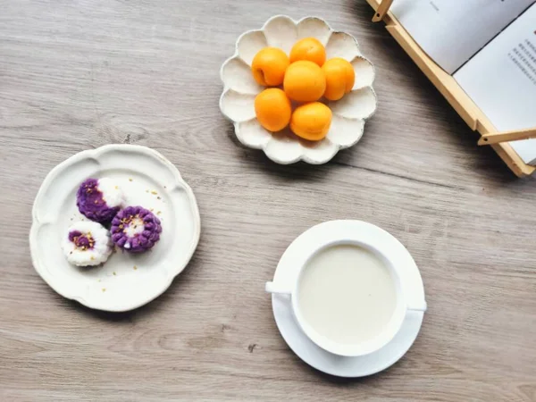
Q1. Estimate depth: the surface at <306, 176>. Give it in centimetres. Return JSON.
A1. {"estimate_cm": 78.5}

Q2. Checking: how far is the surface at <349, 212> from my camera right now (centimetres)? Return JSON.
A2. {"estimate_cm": 78.4}

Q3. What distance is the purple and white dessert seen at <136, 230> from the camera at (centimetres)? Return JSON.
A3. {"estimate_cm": 72.8}

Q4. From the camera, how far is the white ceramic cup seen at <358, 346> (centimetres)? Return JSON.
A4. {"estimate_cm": 70.6}

